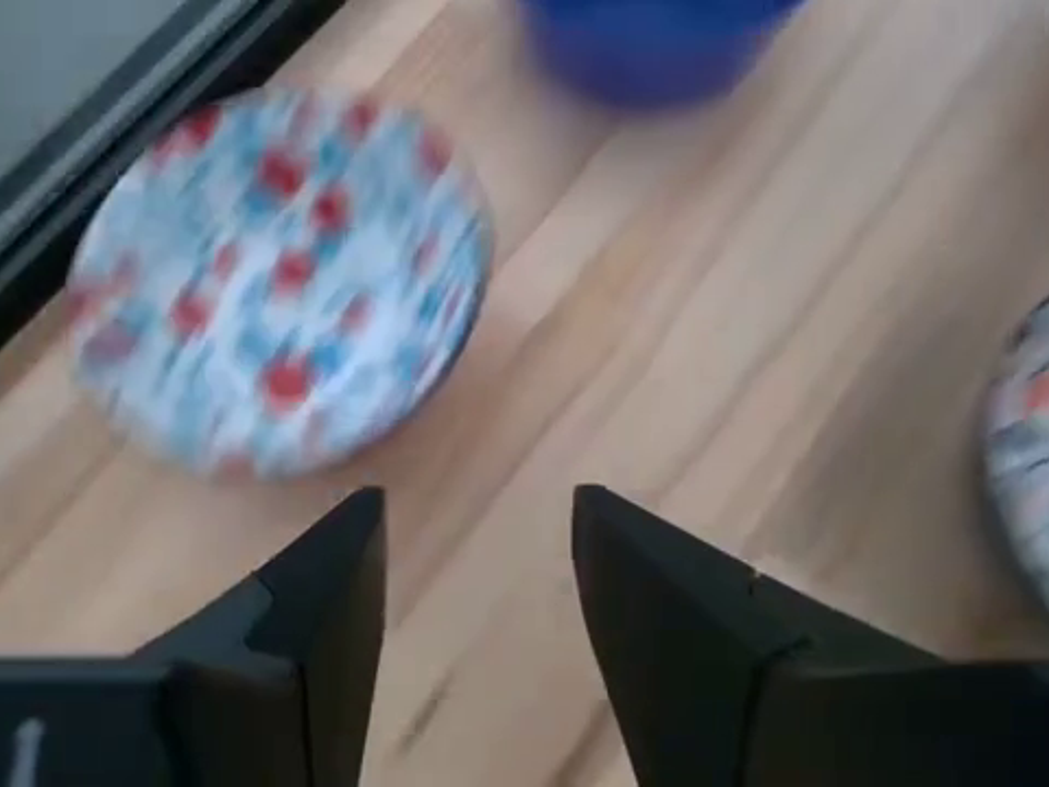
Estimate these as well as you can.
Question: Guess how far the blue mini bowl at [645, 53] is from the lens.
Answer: ~230 millimeters

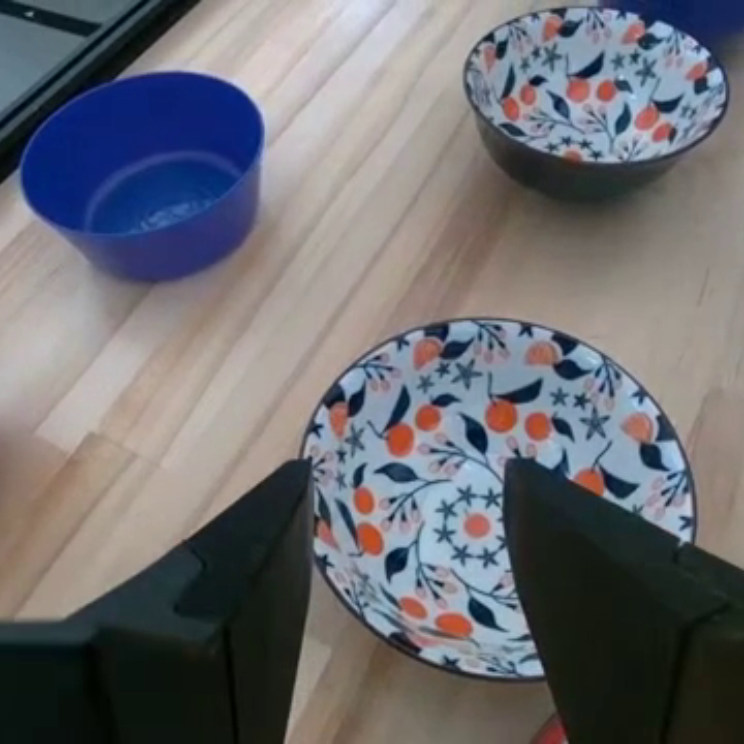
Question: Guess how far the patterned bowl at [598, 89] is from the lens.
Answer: ~353 millimeters

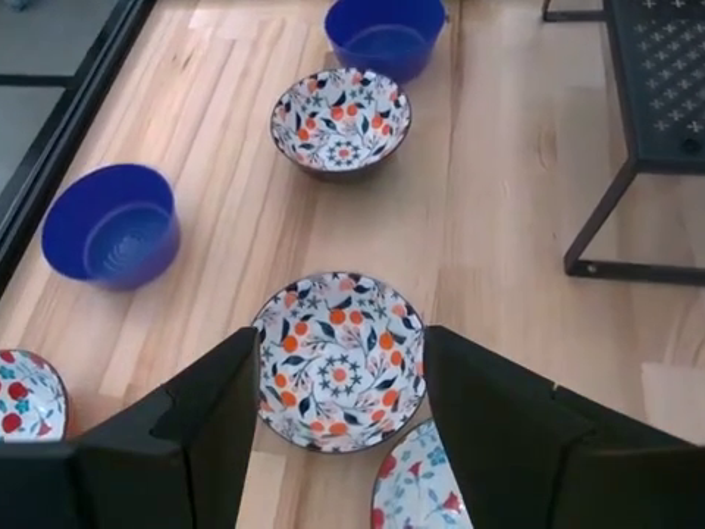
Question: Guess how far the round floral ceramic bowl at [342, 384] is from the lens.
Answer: ~342 millimeters

